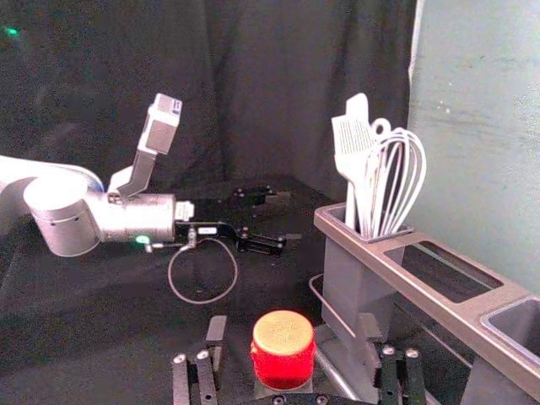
Which is closer to the camera if you compare the surface at <353, 261> and the surface at <492, 100>?
the surface at <353, 261>
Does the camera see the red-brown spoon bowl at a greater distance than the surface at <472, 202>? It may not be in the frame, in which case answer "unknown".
unknown
If you measured straight from the red cap @ <283, 351> to the surface at <502, 89> with a ruler, what would you get? Use inches. It may not be in the frame, in which case answer "unknown".
29.8 inches
Is the surface at <369, 307> nearer to the point the photo was taken from than the surface at <477, 143>?
yes
